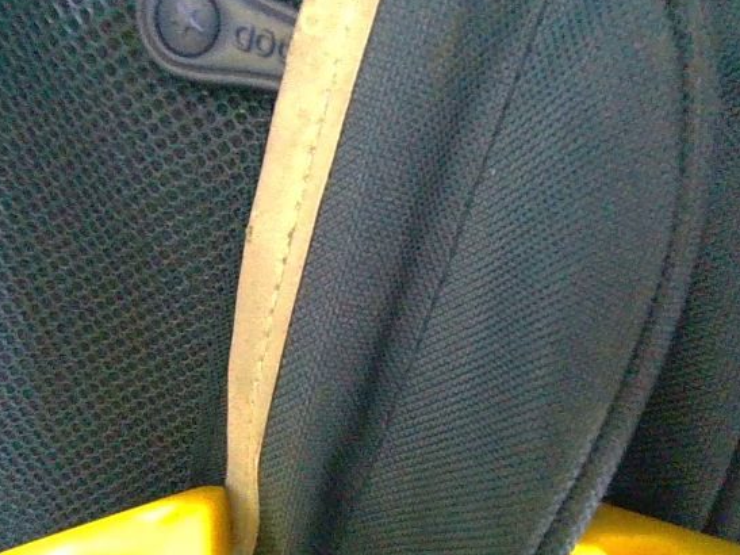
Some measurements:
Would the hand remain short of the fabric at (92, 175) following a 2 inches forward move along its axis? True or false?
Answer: false
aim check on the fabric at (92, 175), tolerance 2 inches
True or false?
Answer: false
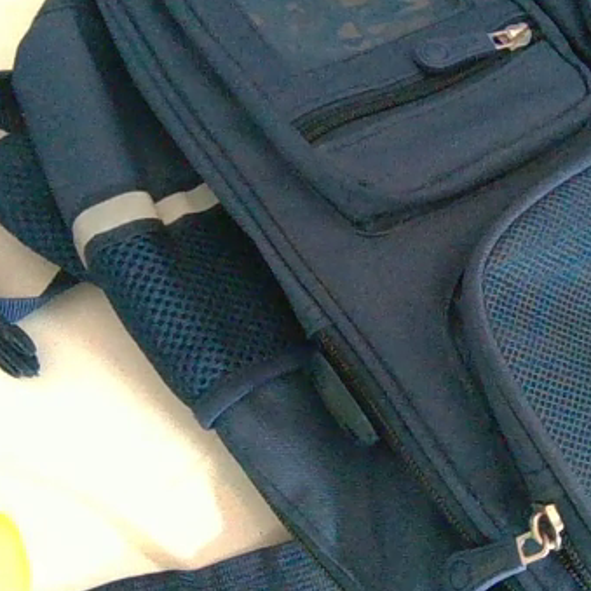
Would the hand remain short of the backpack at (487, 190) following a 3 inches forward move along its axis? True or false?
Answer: true
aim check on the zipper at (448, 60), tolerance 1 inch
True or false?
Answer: false
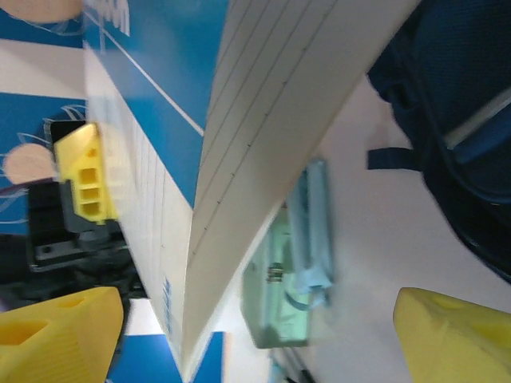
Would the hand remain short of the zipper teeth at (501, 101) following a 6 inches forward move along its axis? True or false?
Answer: false
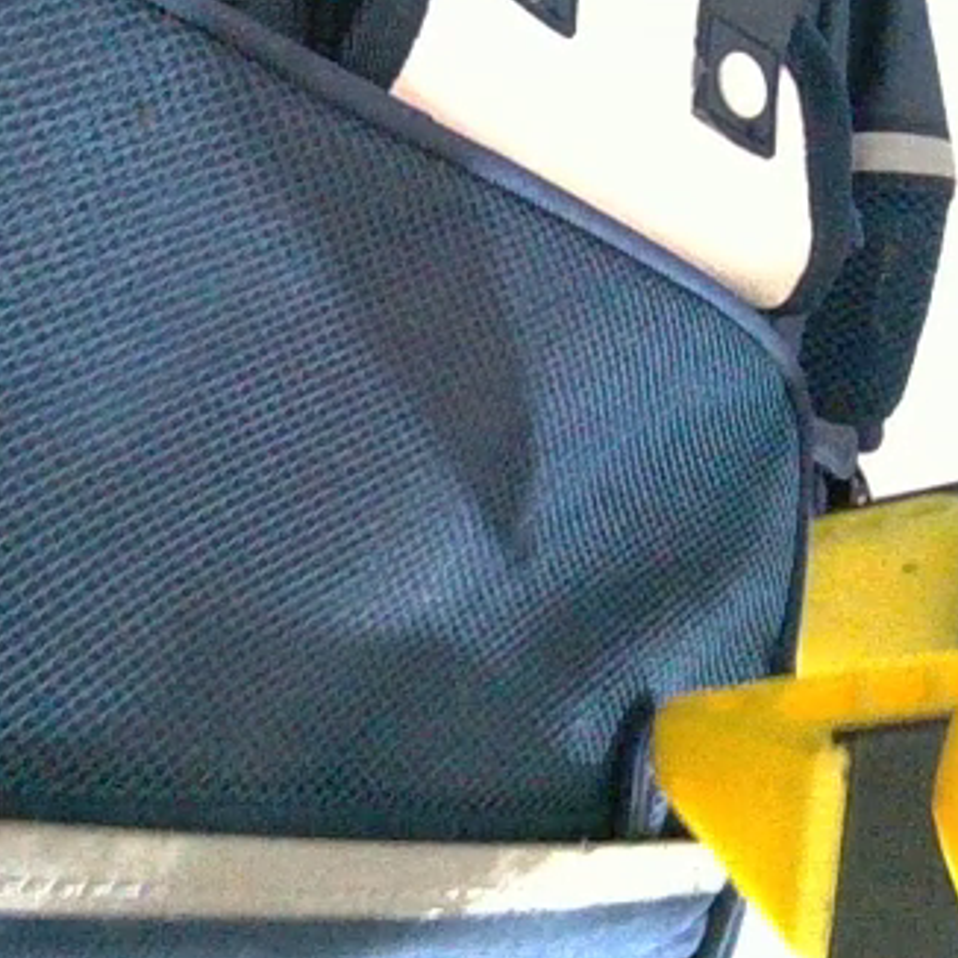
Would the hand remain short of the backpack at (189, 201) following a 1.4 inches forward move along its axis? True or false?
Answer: true
